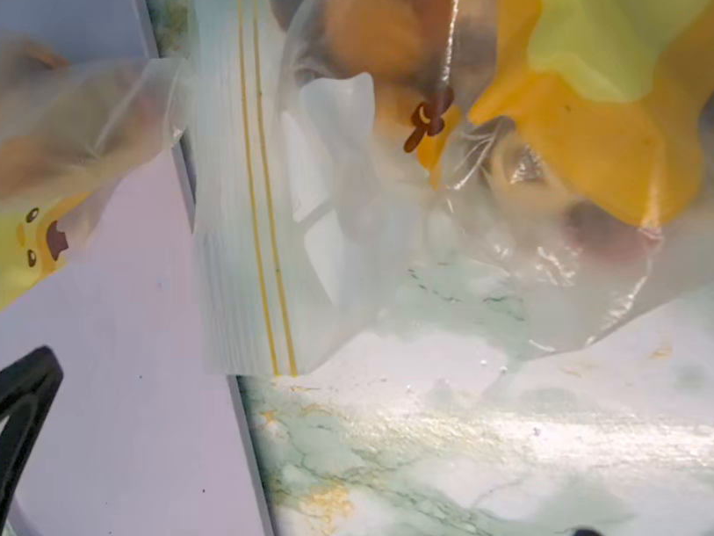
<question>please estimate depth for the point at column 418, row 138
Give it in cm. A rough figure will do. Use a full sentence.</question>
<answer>The depth of the point at column 418, row 138 is 19 centimetres.</answer>
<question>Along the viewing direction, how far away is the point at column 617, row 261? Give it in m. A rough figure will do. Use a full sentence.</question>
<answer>The estimated depth of the point at column 617, row 261 from the camera is 0.16 metres.</answer>
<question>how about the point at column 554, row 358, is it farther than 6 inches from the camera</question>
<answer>Yes.</answer>
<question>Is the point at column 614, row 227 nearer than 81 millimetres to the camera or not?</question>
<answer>No.</answer>
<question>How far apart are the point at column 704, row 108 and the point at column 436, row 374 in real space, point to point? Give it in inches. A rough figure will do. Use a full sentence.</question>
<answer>The real-world distance between the point at column 704, row 108 and the point at column 436, row 374 is approximately 5 inches.</answer>
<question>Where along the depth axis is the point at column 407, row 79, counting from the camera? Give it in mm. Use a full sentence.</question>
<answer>In this image, the depth of the point at column 407, row 79 is roughly 188 millimetres.</answer>
